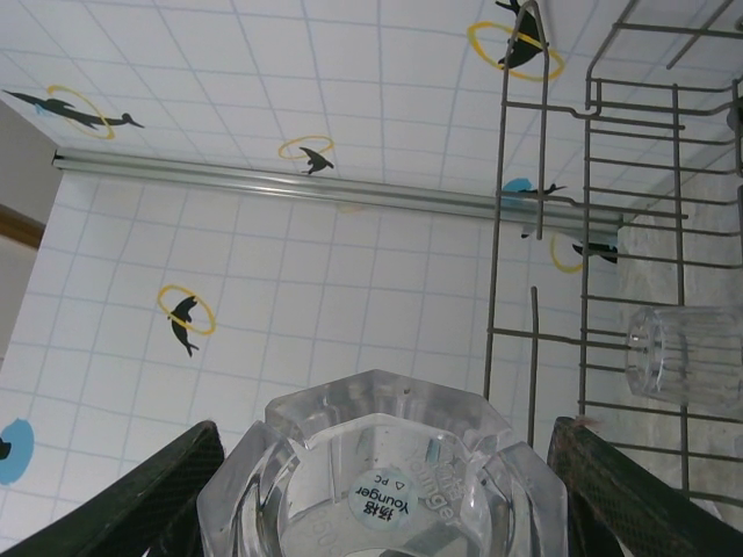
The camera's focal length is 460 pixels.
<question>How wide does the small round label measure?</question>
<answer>1.3 centimetres.</answer>
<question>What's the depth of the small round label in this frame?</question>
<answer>8.8 centimetres.</answer>
